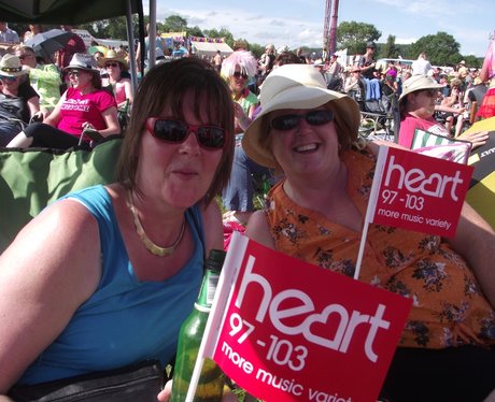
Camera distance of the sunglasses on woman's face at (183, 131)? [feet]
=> 4.4
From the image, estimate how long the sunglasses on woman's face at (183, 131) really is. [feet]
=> 0.5
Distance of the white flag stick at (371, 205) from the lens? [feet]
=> 4.8
